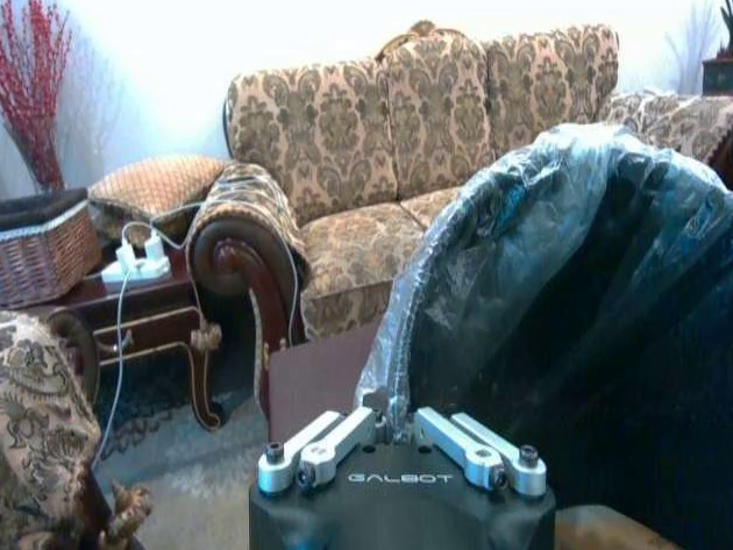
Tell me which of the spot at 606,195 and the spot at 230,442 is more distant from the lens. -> The spot at 230,442
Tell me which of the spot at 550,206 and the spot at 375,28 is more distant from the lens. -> The spot at 375,28
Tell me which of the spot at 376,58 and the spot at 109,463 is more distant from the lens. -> The spot at 376,58
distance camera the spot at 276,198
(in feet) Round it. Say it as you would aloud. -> Five feet
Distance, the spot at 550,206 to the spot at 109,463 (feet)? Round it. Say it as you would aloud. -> Six feet
